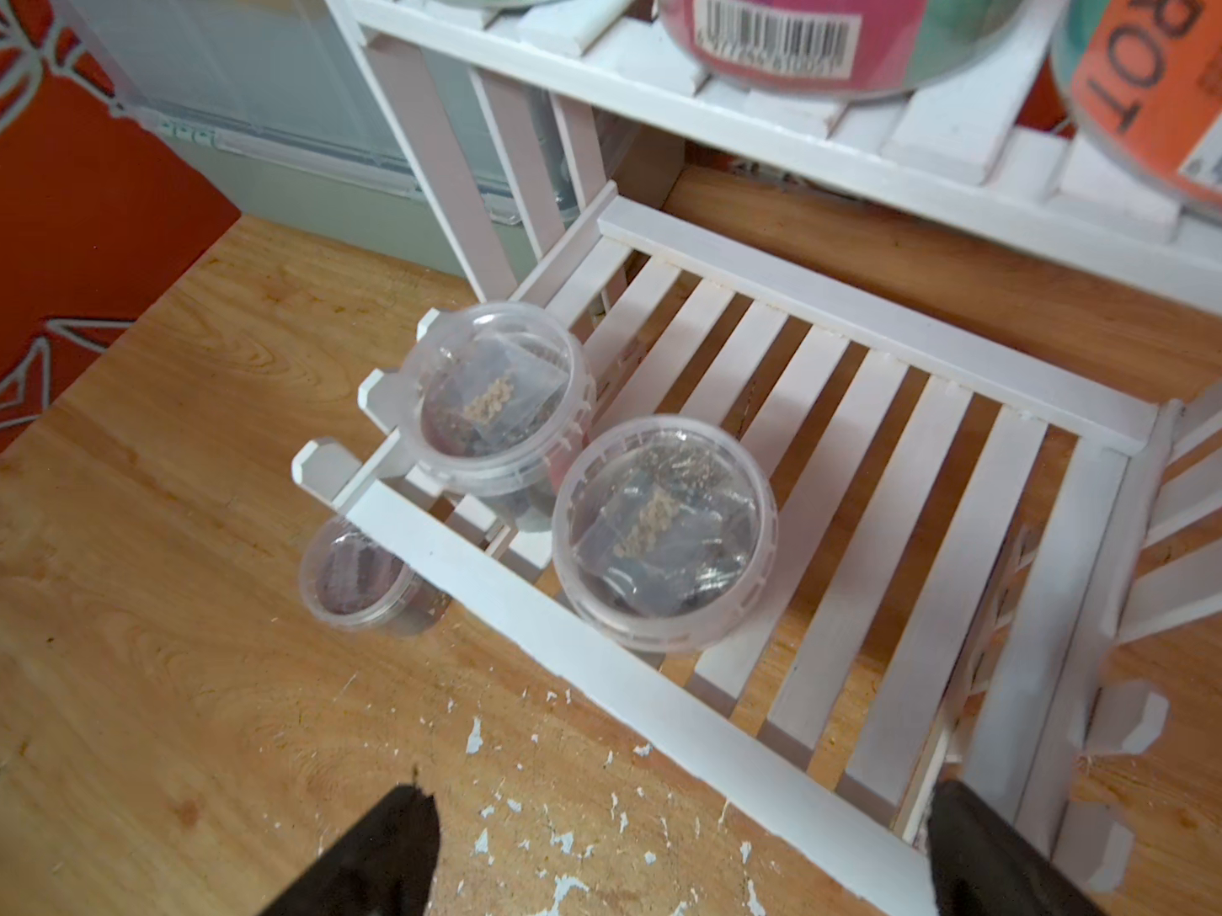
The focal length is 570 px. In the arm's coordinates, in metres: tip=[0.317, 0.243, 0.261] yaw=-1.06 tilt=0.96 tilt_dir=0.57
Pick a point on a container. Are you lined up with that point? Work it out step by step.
Container: pixel (668, 507)
Going straight down, the gripper lands at: (715, 816)
Offset right in the image: about -0.008 m
Offset up in the image: about 0.080 m
Image right, in the arm's axes = (cos(yaw), sin(yaw)) = (cos(-1.06), sin(-1.06)) = (0.489, -0.872)
Image up, in the arm's axes = (-sin(yaw), cos(yaw)) = (0.872, 0.489)
Move = offset right * image right + offset up * image up = -0.008 * (0.489, -0.872) + 0.080 * (0.872, 0.489) = (0.066, 0.046) m
New position = tip + move = (0.317, 0.243) + (0.066, 0.046) = (0.383, 0.289) m
Length of the move = sqrt(0.066^2 + 0.046^2) = 0.080 m
Lined up (within 0.02 m)? 0.080 >= 0.02, so no
